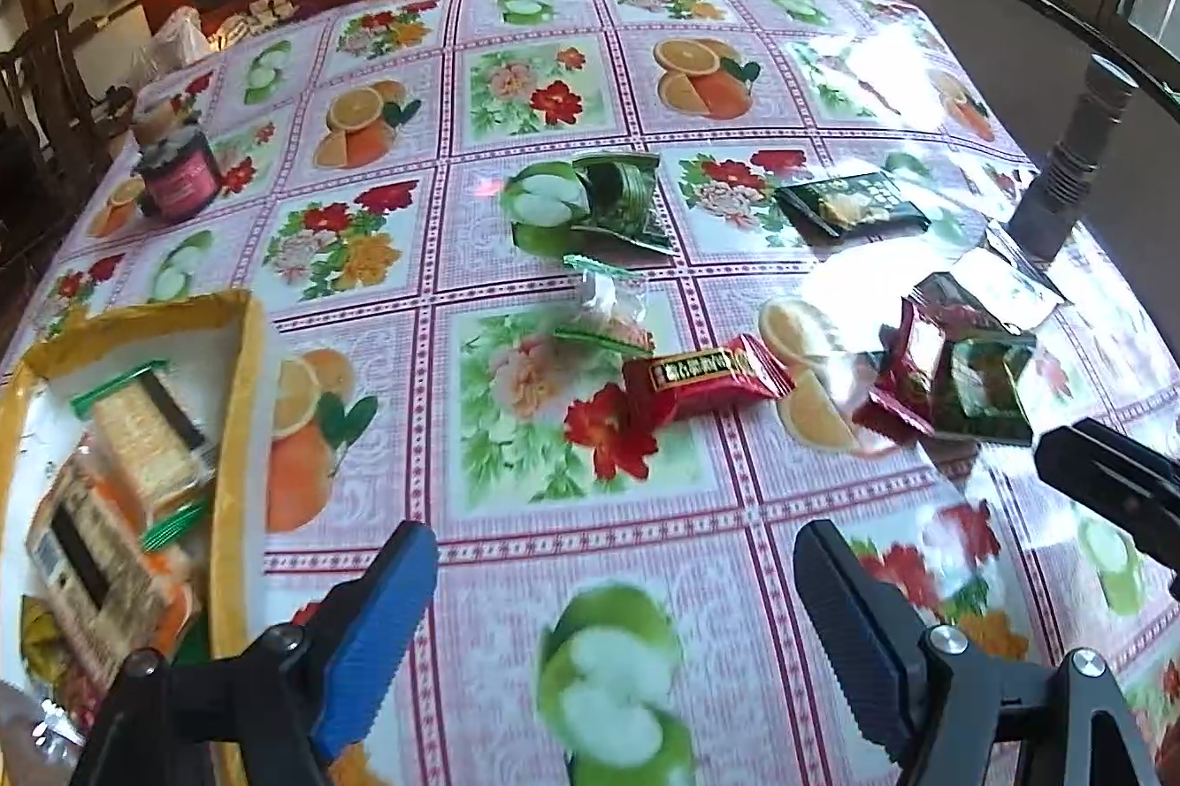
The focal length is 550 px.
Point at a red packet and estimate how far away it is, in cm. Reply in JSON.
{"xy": [685, 385], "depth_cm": 20.4}
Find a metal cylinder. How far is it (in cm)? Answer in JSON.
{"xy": [1043, 221], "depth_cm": 27.5}
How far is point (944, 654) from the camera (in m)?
0.06
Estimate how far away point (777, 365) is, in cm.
22.9
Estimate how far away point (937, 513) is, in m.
0.20
